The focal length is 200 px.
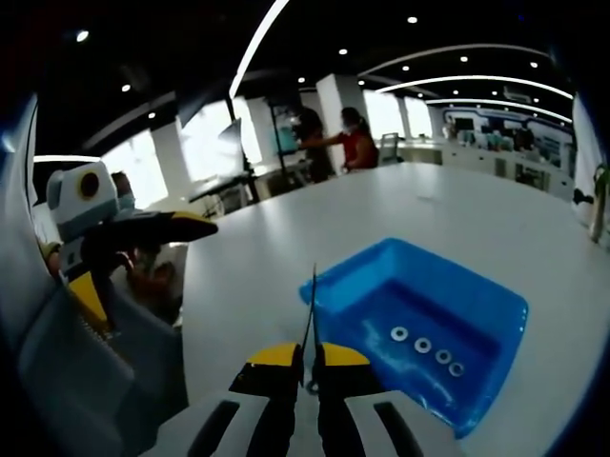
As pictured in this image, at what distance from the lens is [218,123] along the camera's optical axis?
324.3 cm

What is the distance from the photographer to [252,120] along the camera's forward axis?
3.531 meters

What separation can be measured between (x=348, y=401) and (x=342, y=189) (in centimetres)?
65.9

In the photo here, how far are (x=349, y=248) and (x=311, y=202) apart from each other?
1.013 feet

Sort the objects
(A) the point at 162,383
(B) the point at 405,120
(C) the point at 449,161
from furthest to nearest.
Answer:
1. (B) the point at 405,120
2. (C) the point at 449,161
3. (A) the point at 162,383

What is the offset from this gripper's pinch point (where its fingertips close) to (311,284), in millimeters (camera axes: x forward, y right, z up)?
(53, 0, 25)

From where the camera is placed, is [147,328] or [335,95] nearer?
[147,328]

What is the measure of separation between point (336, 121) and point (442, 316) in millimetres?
3972

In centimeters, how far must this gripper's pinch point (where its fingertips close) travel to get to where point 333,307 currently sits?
7.5

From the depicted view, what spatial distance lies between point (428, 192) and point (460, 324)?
0.461 metres

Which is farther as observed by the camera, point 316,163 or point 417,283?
point 316,163

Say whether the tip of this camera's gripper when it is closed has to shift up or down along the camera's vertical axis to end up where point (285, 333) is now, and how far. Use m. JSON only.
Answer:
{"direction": "down", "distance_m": 0.031}

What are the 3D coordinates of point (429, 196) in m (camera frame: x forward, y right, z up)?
(0.463, 0.329, 0.126)

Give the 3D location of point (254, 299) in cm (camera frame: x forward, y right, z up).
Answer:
(25.1, -6.8, -7.3)

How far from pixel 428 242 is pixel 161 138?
4539 millimetres

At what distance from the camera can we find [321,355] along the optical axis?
0.087m

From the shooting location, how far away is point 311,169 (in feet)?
7.641

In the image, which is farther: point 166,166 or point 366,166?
point 166,166

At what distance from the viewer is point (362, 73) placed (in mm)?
2914

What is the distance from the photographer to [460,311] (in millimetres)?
141

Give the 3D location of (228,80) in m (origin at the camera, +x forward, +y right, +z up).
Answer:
(0.532, -0.296, 0.614)

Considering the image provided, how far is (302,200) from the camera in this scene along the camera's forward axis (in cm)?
62.9

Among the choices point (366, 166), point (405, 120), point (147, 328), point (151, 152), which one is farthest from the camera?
point (405, 120)

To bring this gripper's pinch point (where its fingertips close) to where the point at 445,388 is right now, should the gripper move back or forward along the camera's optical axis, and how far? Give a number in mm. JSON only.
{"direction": "back", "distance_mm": 30}

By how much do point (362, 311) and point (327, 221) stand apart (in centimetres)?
26.8

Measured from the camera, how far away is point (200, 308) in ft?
0.813

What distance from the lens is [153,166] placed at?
2.971 meters
